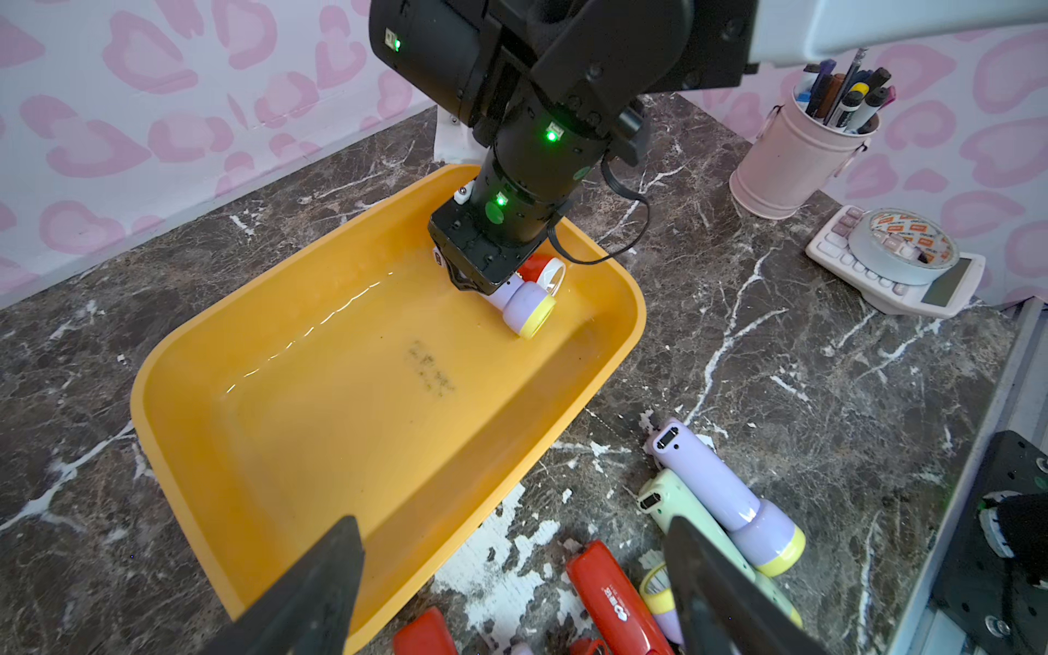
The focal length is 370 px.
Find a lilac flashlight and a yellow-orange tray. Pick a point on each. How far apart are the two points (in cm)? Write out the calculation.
Lilac flashlight: at (524, 304), depth: about 33.4 cm
Yellow-orange tray: at (340, 397), depth: about 32.8 cm
Difference across the image: about 18.1 cm
Depth difference = 33.4 - 32.8 = 0.6 cm
Straight-line distance = sqrt(difference across the image^2 + depth difference^2) = sqrt(18.1^2 + 0.6^2) = 18.1 cm
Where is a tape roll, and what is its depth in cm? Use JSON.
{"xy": [903, 256], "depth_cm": 39.8}
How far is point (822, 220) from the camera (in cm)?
48.1
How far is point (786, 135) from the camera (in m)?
0.404
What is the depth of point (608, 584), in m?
0.254
